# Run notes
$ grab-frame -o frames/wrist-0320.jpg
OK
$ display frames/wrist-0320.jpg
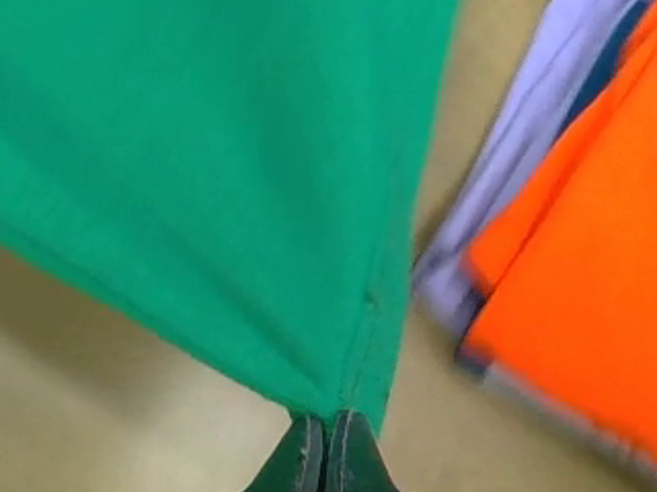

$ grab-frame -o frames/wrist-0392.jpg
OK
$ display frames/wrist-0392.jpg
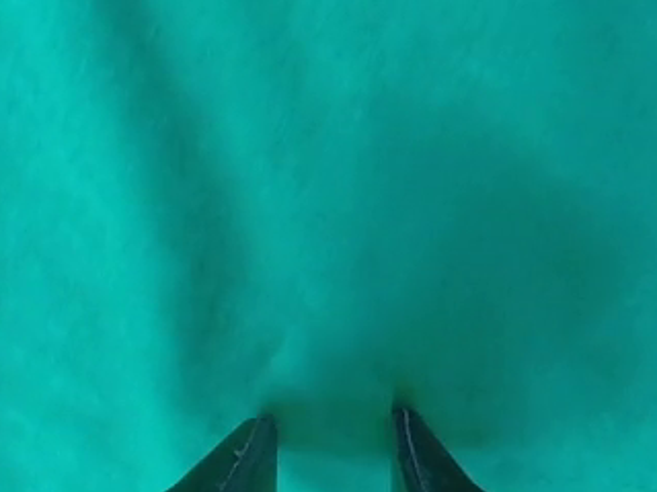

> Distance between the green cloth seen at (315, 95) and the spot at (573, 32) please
1.5 inches.
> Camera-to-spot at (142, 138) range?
5.2 inches.
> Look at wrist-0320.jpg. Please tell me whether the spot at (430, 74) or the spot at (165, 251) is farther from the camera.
The spot at (430, 74).
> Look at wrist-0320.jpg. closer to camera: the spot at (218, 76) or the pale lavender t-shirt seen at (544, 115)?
The spot at (218, 76).
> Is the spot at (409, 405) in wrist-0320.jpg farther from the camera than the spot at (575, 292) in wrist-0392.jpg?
Yes.
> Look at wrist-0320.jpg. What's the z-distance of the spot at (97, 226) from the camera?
12.8 inches.
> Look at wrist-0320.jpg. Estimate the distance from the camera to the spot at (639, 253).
14.6 inches.
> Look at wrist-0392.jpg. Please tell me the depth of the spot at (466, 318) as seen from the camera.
5.4 inches.
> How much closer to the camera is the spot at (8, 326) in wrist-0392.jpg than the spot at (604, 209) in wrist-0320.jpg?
8.3 inches.
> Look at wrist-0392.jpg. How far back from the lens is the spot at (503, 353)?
5.4 inches.
